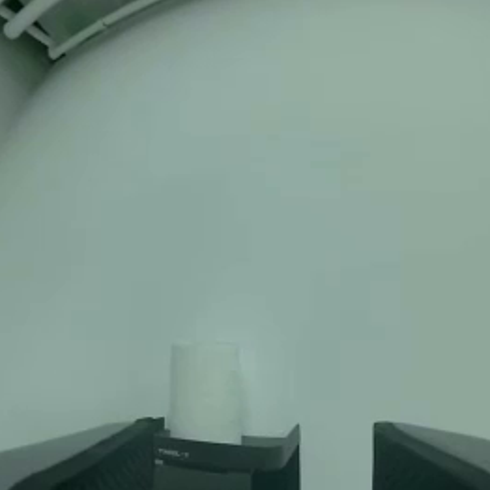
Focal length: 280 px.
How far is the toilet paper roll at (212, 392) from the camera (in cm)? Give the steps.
Actual size ≈ 6.9 cm
Edges: (171, 392), (240, 392)
Apparent size = 240 − 171 = 69 px
Distance = focal length × actual size ÷ apparent size = 280 × 6.9 ÷ 69 = 28.0 cm
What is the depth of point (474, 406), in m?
0.248
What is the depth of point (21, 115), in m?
1.020
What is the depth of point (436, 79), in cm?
39.9
